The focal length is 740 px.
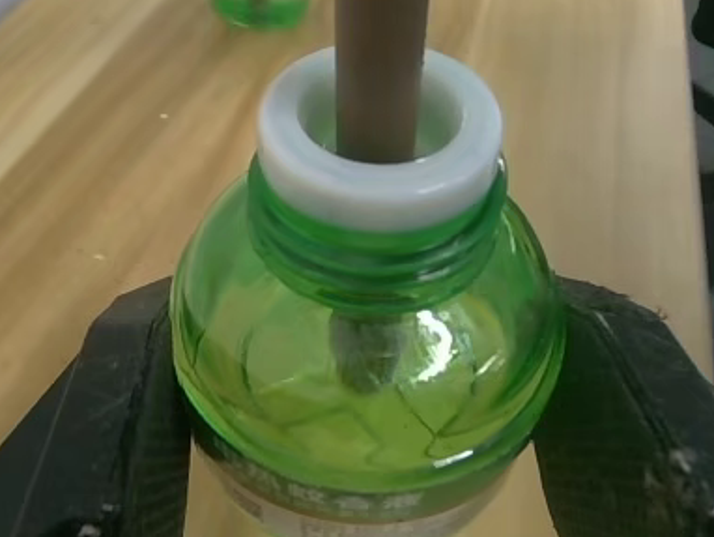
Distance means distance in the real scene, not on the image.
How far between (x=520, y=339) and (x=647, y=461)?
16mm

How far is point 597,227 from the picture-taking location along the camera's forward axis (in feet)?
0.878

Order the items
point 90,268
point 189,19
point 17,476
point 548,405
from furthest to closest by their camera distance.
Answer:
1. point 189,19
2. point 90,268
3. point 548,405
4. point 17,476

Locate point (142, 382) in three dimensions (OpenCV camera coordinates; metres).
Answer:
(-0.020, 0.010, 0.068)

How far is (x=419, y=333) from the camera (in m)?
0.069

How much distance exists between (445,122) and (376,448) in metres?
0.031

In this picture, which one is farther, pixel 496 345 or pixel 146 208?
pixel 146 208

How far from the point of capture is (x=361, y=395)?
0.229ft

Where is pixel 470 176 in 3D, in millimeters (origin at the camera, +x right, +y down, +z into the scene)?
(9, -8, 62)

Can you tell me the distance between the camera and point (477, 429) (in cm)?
7.4

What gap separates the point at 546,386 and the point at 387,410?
0.72 inches

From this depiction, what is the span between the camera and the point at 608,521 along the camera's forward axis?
7.3 cm

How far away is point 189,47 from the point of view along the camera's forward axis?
29.6 centimetres

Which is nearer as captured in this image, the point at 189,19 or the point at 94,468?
the point at 94,468

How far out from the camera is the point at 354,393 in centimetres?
7.0

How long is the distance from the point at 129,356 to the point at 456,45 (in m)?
0.281

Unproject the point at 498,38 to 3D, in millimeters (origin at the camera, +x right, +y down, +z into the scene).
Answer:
(62, -103, 332)

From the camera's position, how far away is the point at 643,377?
0.231ft

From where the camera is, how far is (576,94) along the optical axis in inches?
12.31

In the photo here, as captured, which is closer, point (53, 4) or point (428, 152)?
point (428, 152)

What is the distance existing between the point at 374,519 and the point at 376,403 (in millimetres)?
14

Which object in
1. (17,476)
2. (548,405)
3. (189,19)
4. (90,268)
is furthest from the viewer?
(189,19)

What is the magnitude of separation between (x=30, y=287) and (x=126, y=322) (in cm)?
15.3
